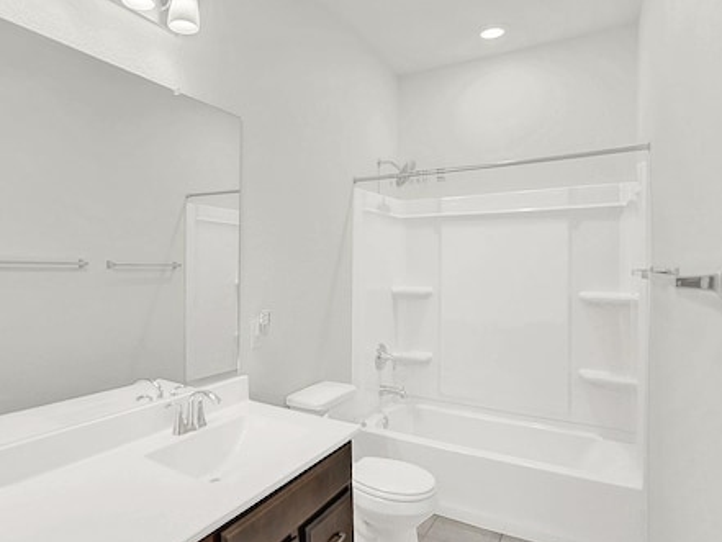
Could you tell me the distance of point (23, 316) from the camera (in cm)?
116

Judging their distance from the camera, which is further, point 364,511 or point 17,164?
point 364,511

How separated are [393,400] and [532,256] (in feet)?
4.42

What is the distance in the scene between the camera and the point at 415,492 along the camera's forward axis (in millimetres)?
2004

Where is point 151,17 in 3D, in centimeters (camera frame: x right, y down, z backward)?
(-73, -87, -156)

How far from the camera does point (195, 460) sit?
57.1 inches

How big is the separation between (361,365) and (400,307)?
71cm

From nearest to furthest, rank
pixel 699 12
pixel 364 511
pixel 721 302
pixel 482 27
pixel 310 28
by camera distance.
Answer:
1. pixel 721 302
2. pixel 699 12
3. pixel 364 511
4. pixel 310 28
5. pixel 482 27

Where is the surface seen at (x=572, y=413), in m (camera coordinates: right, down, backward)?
(1.28, 0.89, -3.02)

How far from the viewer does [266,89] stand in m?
2.19

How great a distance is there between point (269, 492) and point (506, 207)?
2618 millimetres

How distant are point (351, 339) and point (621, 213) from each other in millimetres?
1760

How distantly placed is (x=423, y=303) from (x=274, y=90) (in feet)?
6.18

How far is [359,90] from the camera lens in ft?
10.2

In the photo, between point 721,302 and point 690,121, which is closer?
point 721,302

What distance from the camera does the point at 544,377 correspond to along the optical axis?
311 cm

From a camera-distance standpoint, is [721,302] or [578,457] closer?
[721,302]

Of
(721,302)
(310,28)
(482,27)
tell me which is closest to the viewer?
(721,302)

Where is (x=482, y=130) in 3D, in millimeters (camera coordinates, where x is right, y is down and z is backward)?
(839, -1001, -3544)

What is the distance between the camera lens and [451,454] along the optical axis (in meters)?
2.57

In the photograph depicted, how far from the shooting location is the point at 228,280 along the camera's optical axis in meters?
1.88

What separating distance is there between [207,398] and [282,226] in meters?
0.96

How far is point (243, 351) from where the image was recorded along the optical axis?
1.98 metres
